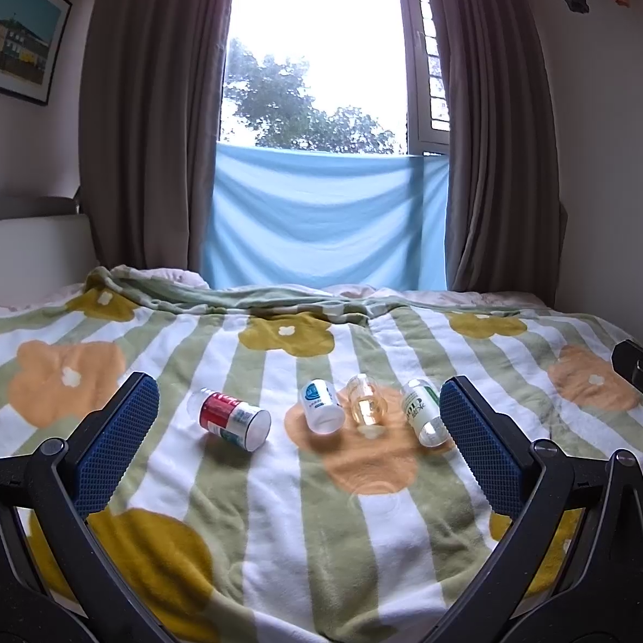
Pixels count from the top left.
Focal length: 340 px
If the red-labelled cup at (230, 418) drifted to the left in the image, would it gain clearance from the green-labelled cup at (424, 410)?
Yes

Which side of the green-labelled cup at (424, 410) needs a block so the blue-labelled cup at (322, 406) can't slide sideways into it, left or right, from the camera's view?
Left

